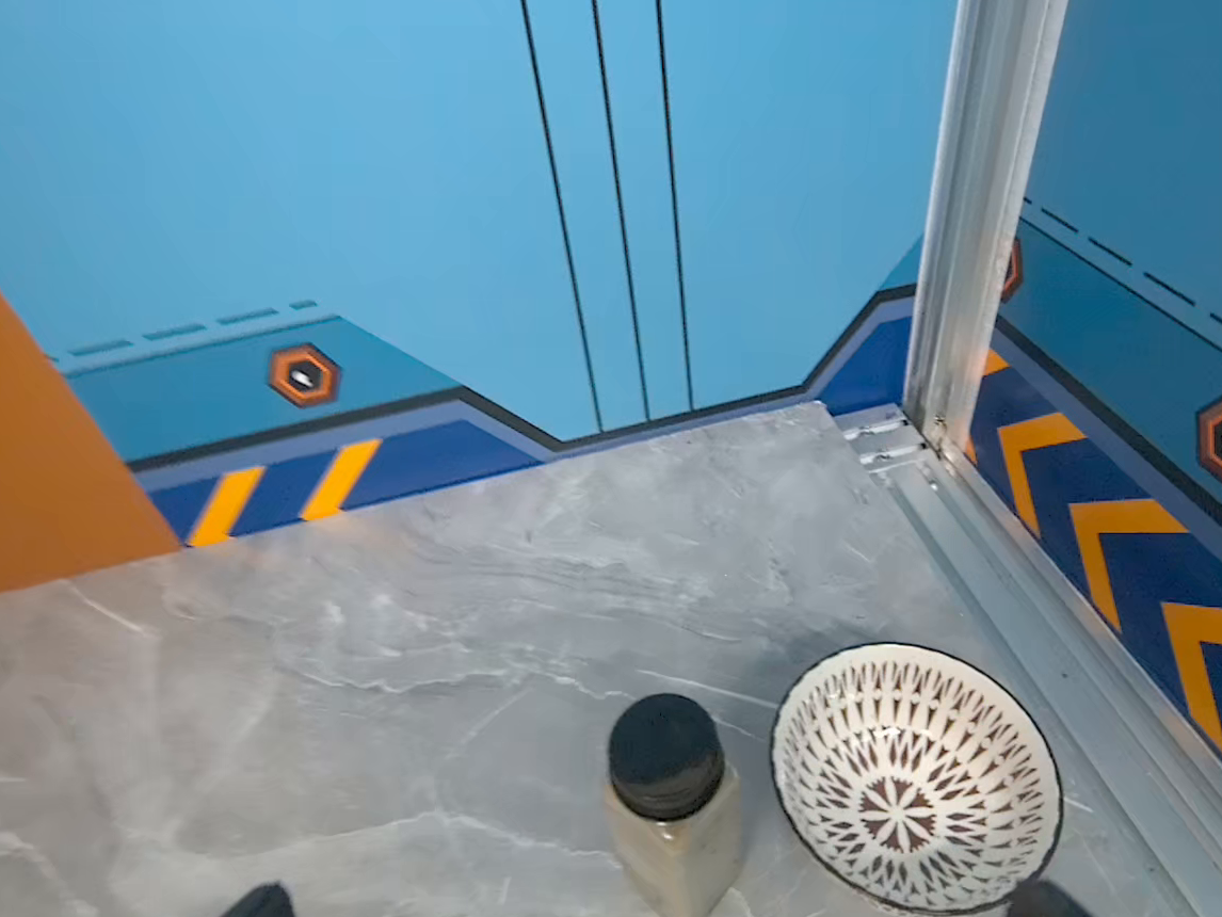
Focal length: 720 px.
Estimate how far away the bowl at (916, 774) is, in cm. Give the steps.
Physical size ≈ 10.7 cm
Opposite edges: (821, 862), (1011, 694)
Apparent size = sqrt((1011 - 821)^2 + (862 - 694)^2) = 254 px
Distance from the camera = focal length * physical size / apparent size = 720 * 10.7 / 254 = 30.3 cm
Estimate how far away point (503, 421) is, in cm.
53.3
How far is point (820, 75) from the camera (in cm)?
43.2
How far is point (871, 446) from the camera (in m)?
0.543
